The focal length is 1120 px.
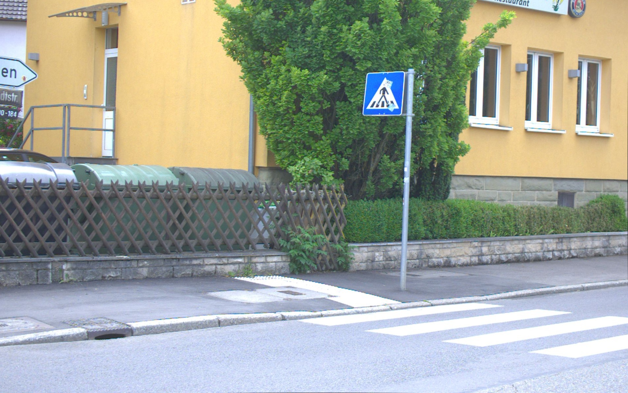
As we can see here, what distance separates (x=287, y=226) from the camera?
15808mm

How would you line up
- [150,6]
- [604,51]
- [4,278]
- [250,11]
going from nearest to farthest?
[4,278]
[250,11]
[150,6]
[604,51]

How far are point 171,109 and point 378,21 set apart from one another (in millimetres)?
6167

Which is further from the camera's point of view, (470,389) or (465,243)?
(465,243)

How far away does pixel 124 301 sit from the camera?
1250cm

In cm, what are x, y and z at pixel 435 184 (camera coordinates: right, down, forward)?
(209, -14, 1895)

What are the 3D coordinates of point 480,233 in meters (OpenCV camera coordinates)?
(2.96, 0.71, 19.62)

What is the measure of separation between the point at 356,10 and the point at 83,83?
9.40 m

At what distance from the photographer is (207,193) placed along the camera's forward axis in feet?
48.6

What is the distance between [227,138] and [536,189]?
6625 millimetres

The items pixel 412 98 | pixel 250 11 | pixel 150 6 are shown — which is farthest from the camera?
pixel 150 6

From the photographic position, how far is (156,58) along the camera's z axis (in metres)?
21.3

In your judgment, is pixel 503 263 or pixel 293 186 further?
pixel 503 263

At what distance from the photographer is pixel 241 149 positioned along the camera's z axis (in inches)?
747

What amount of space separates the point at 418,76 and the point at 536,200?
823cm

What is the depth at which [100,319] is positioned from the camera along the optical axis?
37.3ft

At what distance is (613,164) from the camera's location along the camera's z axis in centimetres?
2360

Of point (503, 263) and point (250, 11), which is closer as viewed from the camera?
point (250, 11)

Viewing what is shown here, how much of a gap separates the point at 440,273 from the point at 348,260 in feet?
6.47

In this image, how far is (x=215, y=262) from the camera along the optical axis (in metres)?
14.9

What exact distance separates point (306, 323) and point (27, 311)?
3.06m

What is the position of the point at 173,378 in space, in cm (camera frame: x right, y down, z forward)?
(-109, 146, 888)

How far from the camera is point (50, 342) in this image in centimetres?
1032
